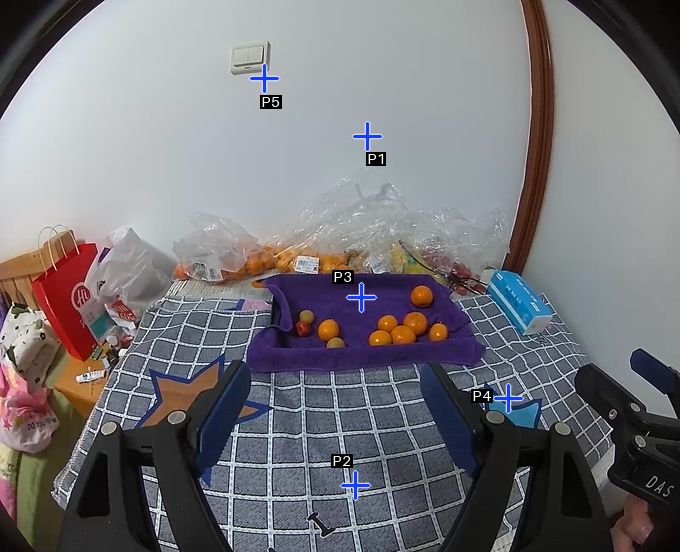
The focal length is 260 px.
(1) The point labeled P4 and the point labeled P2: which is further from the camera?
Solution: point labeled P4
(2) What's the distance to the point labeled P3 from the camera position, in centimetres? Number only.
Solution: 51.7
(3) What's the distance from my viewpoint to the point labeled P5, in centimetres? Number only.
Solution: 41.8
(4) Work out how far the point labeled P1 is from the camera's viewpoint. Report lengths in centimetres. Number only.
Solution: 51.9
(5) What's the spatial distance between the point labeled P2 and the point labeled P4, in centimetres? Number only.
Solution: 26.3
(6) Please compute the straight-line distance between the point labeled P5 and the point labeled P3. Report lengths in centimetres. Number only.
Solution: 54.3
